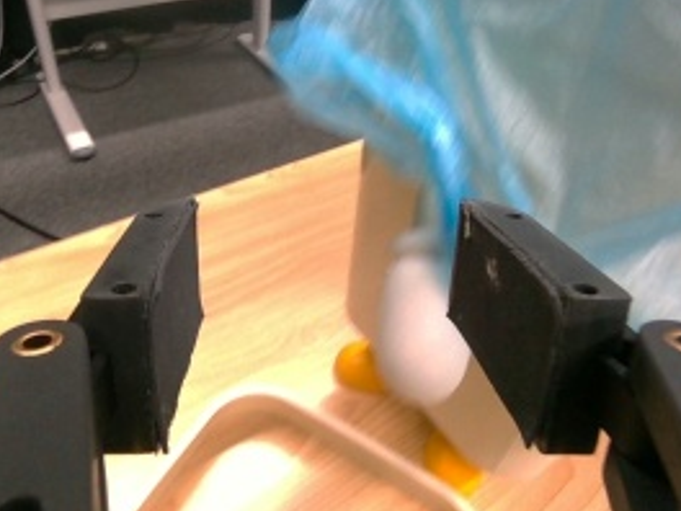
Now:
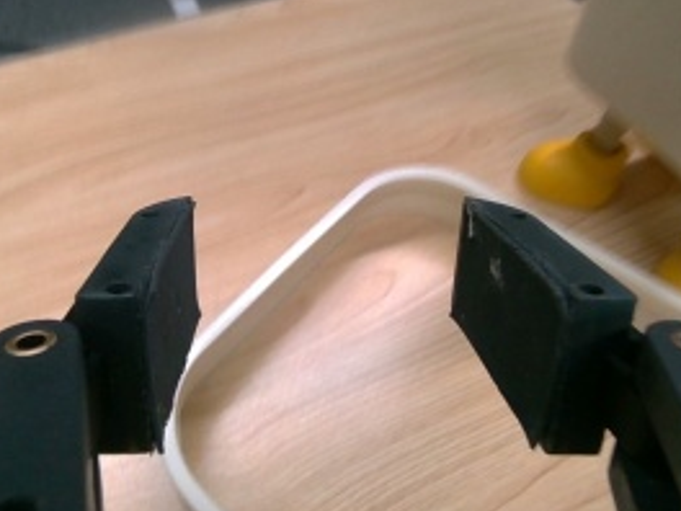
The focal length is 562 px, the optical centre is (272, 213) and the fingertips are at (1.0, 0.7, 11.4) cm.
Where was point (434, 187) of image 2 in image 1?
[267, 399]
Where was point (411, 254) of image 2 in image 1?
[257, 445]
